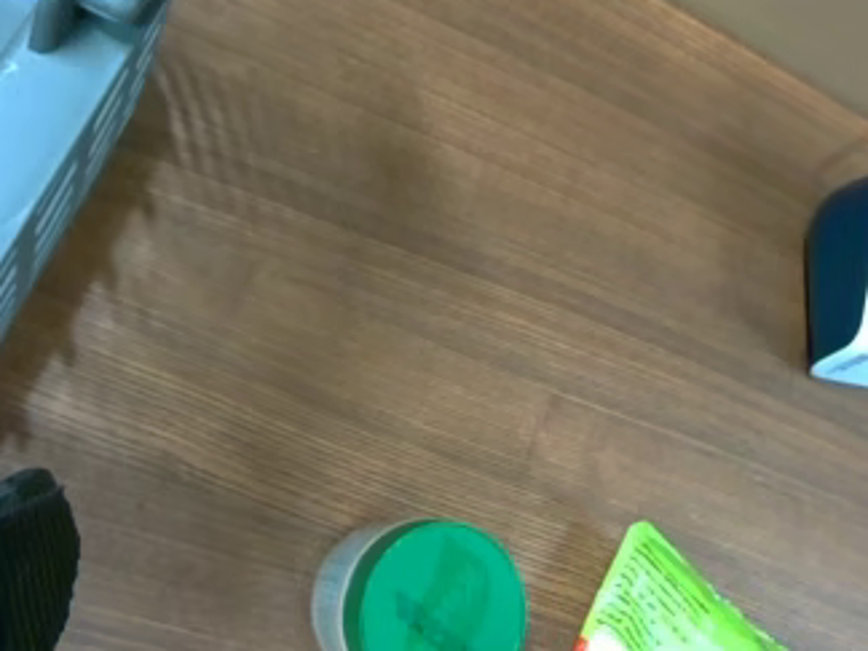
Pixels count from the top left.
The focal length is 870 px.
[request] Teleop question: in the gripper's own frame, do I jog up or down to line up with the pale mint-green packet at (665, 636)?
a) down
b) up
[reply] a
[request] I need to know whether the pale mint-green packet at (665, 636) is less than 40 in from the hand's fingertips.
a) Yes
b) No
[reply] a
